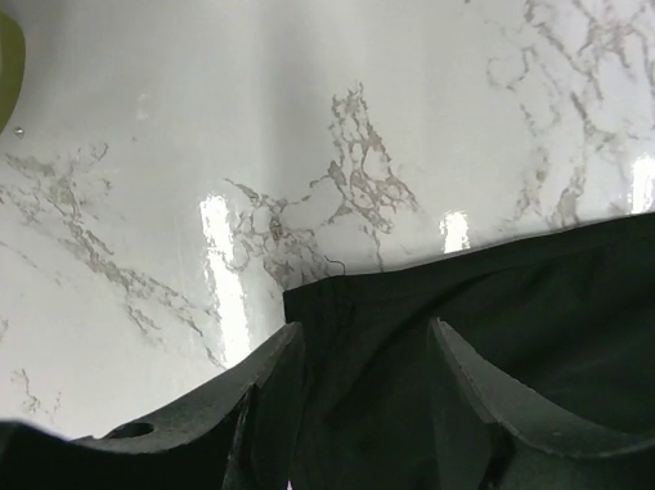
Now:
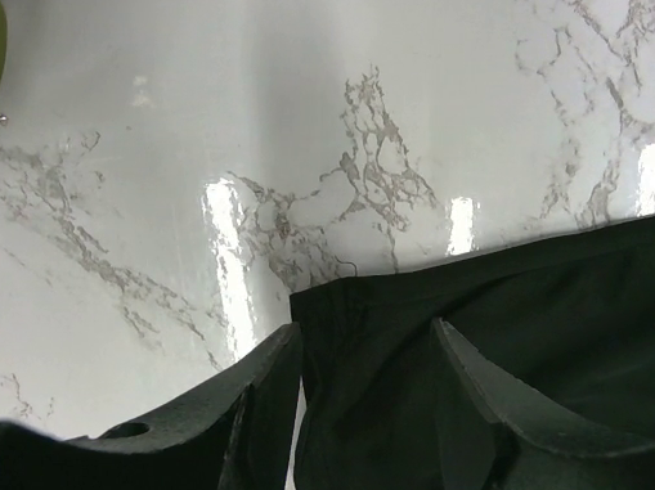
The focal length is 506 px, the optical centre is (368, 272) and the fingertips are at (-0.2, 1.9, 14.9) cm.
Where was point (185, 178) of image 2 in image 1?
[186, 185]
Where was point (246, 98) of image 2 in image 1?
[242, 111]
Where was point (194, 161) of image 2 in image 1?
[194, 169]
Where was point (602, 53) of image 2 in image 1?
[566, 70]
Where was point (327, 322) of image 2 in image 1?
[318, 318]
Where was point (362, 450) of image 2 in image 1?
[352, 441]
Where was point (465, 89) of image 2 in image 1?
[442, 103]
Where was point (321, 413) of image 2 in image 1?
[312, 405]
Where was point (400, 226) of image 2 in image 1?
[385, 229]
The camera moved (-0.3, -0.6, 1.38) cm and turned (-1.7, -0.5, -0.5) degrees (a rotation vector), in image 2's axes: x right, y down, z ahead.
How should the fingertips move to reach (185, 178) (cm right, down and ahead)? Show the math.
In image 1: (186, 185)
Lens distortion: small
With the camera's turn undone = (186, 185) rotated by (1.7, 0.5, 0.5) degrees = (191, 168)
Parallax in y = 168 - 178 = -10 px
Pixels from centre = 168 - 272 = -104 px
Depth = (focal length * move down - pixels from centre * move ahead) / parallax = (506 * (-0.6) - (-104) * 1.38) / (-10) = (-303.6 - (-143.52)) / (-10) = -160.08 / (-10) = 16.0 cm
Right of the camera = (x - centre x) * depth / focal length = (185 - 368) * 16.0 / 506 = -5.8 cm
Down from the camera = (y - centre y) * depth / focal length = (178 - 272) * 16.0 / 506 = -3.0 cm
Offset = (right, down, depth) - fingertips = (-5.8, -3.0, 16.0) - (-0.2, 1.9, 14.9) = (-5.6, -4.9, 1.1) cm
Would the fingertips close on that exact spot? no
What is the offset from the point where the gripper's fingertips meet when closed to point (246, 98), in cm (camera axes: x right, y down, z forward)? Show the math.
In image 1: (242, 111)
Lens distortion: small
With the camera's turn undone = (242, 111) rotated by (1.7, 0.5, 0.5) degrees = (247, 94)
Parallax in y = 94 - 98 = -4 px, too small to triangulate
Estimated depth ≈ 15.6 cm
Right of the camera = (x - centre x) * depth / focal length = (246 - 368) * 15.6 / 506 = -3.8 cm
Down from the camera = (y - centre y) * depth / focal length = (98 - 272) * 15.6 / 506 = -5.4 cm
Offset = (right, down, depth) - fingertips = (-3.8, -5.4, 15.6) - (-0.2, 1.9, 14.9) = (-3.6, -7.3, 0.7) cm
Would the fingertips close on that exact spot? no
